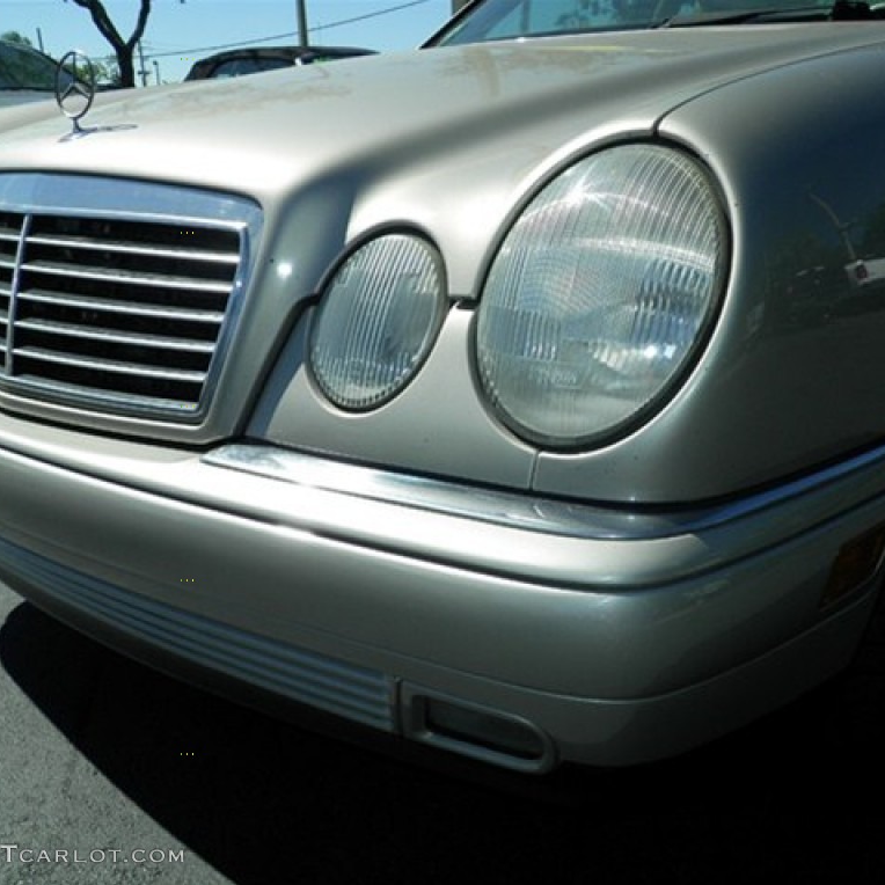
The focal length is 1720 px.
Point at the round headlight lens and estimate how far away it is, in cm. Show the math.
Position in the image: (601, 294)
Edge pixels: (524, 437), (680, 152)
Apparent span = √((680 − 524)² + (437 − 152)²) = 325 px
Physical span ≈ 27.0 cm
Distance = focal length × physical span ÷ apparent span = 1720 × 27.0 ÷ 325 = 142.9 cm
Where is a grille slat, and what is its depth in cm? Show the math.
Position in the image: (128, 279)
Edge pixels: (23, 267), (232, 289)
Apparent span = √((232 − 23)² + (289 − 267)²) = 210 px
Physical span ≈ 19.7 cm
Distance = focal length × physical span ÷ apparent span = 1720 × 19.7 ÷ 210 = 161.4 cm
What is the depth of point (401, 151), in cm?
160.6
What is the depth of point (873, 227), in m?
1.504
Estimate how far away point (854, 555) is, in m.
1.508
